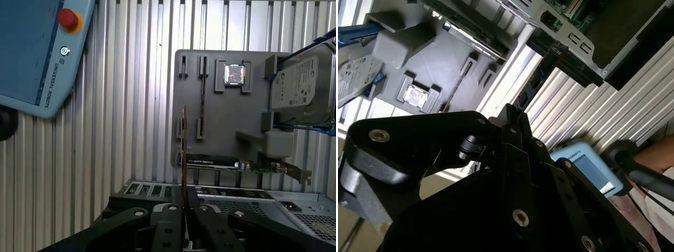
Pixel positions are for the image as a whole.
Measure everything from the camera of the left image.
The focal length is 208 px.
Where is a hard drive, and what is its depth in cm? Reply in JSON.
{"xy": [302, 86], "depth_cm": 27.3}
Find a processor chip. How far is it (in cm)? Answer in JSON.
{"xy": [233, 74], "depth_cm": 35.7}
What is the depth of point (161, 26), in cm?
37.8
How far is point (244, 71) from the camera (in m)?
0.36
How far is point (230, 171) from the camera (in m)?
0.39
